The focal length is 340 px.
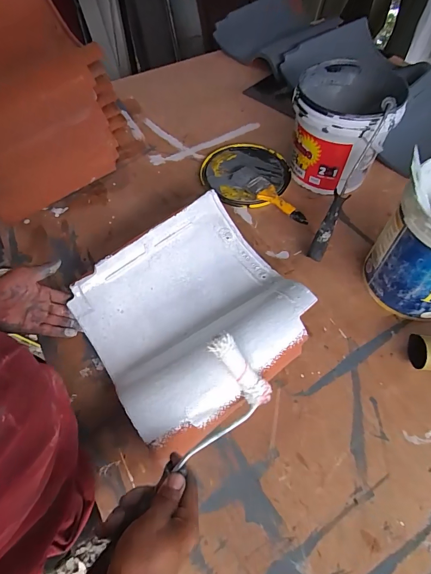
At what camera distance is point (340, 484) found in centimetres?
44.5

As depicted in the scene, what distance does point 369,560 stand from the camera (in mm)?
405

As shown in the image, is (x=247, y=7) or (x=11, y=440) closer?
(x=11, y=440)

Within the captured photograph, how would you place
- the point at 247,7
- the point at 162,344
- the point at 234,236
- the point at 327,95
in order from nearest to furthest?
the point at 162,344 → the point at 234,236 → the point at 327,95 → the point at 247,7

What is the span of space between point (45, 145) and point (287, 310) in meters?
0.506

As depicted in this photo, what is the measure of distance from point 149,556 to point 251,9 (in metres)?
1.369

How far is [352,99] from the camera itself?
0.699m

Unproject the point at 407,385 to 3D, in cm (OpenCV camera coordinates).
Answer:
(29.1, 14.9, 51.2)

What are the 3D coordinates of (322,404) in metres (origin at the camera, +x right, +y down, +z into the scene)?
(0.159, 0.174, 0.499)

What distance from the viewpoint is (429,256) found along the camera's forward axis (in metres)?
0.451

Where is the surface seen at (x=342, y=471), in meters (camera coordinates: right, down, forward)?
(0.170, 0.248, 0.452)

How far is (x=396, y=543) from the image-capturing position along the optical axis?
0.412 m

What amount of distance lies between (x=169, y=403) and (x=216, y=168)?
20.62 inches

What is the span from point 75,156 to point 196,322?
1.283 ft

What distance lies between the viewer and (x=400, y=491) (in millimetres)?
442

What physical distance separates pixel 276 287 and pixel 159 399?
257mm

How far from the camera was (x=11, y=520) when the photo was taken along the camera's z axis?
0.318 meters

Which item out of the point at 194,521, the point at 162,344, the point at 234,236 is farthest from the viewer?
the point at 234,236

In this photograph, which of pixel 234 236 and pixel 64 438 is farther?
pixel 234 236

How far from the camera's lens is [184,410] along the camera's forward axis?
453 mm

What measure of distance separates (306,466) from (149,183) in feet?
2.026

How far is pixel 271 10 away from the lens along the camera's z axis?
1085 mm

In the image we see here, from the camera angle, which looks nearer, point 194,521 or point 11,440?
point 11,440
